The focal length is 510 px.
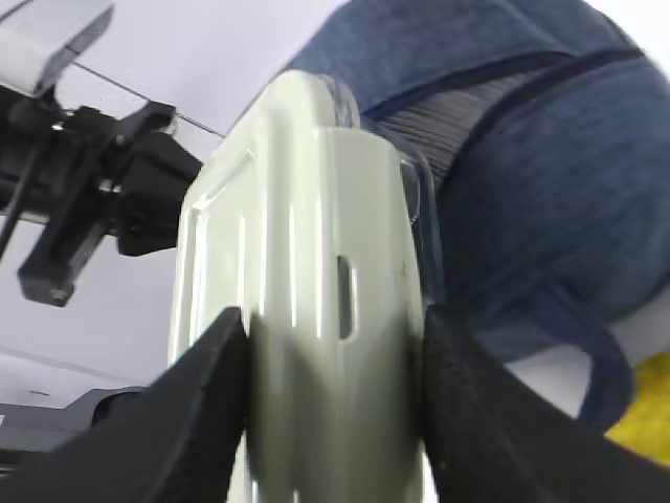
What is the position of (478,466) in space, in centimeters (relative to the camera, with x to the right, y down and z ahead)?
(2.0, 3.4, 7.4)

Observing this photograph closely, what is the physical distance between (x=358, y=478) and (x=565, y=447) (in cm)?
3.8

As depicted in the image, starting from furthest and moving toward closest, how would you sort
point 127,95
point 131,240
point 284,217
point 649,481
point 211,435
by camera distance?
point 127,95, point 131,240, point 284,217, point 211,435, point 649,481

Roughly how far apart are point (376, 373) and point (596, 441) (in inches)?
1.48

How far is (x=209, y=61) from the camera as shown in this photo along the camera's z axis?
65.9 cm

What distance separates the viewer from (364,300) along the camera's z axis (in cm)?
9.8

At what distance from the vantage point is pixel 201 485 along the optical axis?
7.6 centimetres

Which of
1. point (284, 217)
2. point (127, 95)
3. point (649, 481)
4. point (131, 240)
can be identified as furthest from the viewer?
point (127, 95)

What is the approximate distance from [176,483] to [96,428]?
0.050ft

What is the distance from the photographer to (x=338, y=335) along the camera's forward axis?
0.093m

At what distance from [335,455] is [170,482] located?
3.6 cm

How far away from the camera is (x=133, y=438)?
69 mm

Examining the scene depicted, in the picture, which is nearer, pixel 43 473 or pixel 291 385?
pixel 43 473

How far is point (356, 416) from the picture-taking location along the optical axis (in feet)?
0.297

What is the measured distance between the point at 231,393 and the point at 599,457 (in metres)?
0.061

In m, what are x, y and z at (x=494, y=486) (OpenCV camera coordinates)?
(0.020, 0.033, 0.067)

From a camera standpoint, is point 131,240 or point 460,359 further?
point 131,240

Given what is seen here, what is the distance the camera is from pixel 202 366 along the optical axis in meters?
0.088

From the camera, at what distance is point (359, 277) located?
99 mm

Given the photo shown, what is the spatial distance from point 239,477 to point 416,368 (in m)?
0.042

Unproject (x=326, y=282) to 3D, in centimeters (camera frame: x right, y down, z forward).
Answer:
(-0.2, 0.9, 9.6)

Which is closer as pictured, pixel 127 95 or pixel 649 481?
pixel 649 481

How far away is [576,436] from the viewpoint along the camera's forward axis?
2.73 inches
